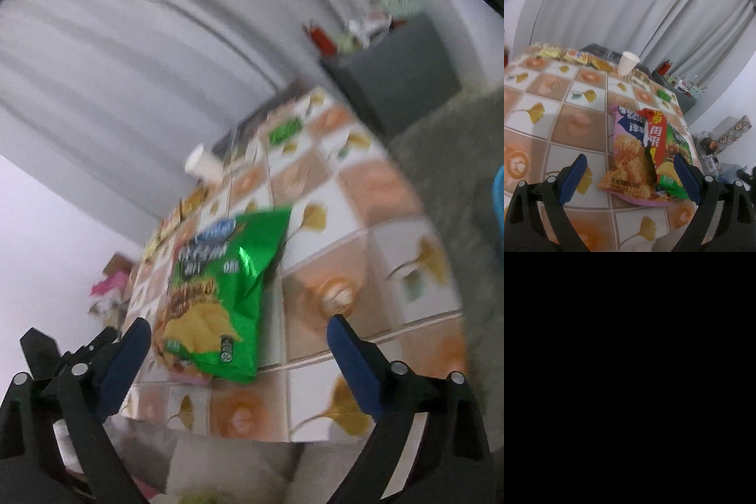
I'd like the distance from the camera to point x=185, y=410. Approximately 24.6 cm.
Tell me how far it is between point x=100, y=145 and the green bag seen at x=227, y=280. Approximately 139.8 cm.
closer to camera: point x=185, y=235 or the green bag seen at x=227, y=280? The green bag seen at x=227, y=280.
Point x=302, y=75 closer than point x=86, y=238? Return a boolean. True
Estimate the real-world distance between point x=129, y=289 and point x=185, y=410. Approximately 118.5 cm.
So how far away from us is point x=100, y=145 in this picture? Approximately 111.0 cm.
Checking: how far is point x=186, y=150 from point x=86, y=238? Approximately 84.9 cm.
How far from the camera would you say point x=186, y=150 is? Approximately 119.7 cm.
